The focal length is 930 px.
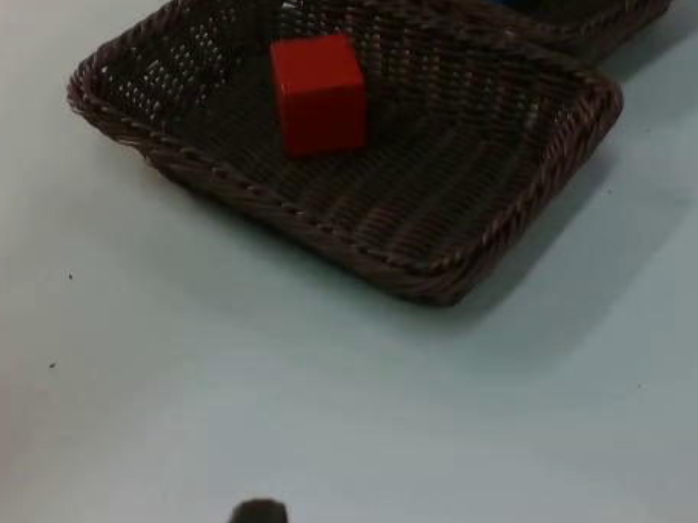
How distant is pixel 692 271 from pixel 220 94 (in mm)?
318

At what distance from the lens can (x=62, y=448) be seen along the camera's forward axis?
18.03 inches

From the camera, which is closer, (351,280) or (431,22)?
(351,280)

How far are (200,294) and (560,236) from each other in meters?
0.207

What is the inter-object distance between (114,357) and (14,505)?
0.305ft

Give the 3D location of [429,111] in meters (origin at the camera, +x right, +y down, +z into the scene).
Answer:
(0.051, -0.095, 0.605)

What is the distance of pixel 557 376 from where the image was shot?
47.1 cm

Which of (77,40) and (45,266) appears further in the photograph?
(77,40)

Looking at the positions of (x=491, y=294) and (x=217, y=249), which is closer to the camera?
(x=491, y=294)

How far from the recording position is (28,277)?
0.542m

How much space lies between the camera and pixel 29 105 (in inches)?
25.89

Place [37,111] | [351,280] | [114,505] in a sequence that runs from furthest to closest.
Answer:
[37,111] > [351,280] > [114,505]

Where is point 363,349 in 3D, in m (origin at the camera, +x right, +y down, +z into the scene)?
(0.008, 0.047, 0.490)

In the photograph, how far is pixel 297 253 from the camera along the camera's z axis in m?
0.542

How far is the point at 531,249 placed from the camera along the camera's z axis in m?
0.533

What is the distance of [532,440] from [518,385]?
0.033m

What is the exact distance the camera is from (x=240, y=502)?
0.431 metres

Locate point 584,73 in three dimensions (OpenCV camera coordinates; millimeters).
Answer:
(131, -105, 534)

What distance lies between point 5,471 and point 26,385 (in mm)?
52

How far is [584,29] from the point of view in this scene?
55.9cm

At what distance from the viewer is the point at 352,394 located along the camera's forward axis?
1.542 feet

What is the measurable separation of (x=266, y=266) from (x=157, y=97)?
0.153 meters

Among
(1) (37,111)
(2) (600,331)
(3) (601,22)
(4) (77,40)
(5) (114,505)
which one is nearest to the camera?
(5) (114,505)
